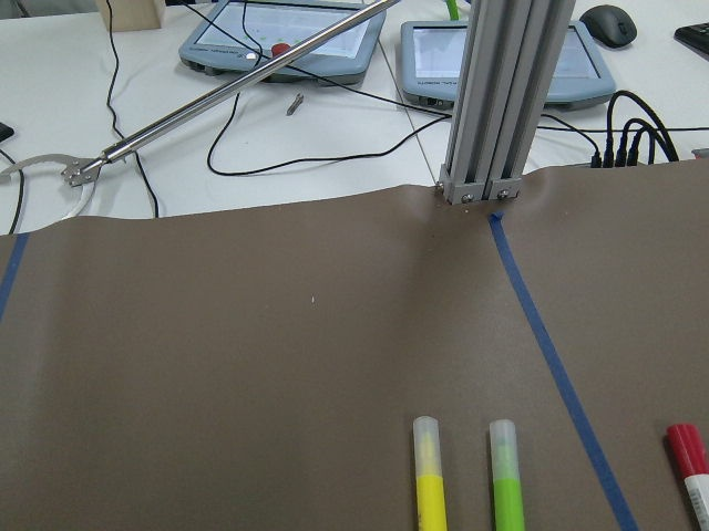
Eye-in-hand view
The distance from the camera to the spot at pixel column 629, row 495 is 30.2 cm.
The distance from the camera to the spot at pixel column 593, row 477 is 30.8 cm.
The distance from the camera to the spot at pixel column 276, row 95 is 76.1 cm.
The distance from the camera to the spot at pixel column 10, row 166 is 64.5 cm.
The distance from the camera to the spot at pixel column 482, row 280 is 40.4 cm.
The distance from the camera to the spot at pixel column 485, row 386 is 34.7 cm.
The real-world distance between the spot at pixel column 654, row 273 and the spot at pixel column 482, row 280 is approximately 13.8 cm.
In the real scene, the spot at pixel column 593, row 477 and the spot at pixel column 629, row 495 are separated by 2.2 cm, point to point.
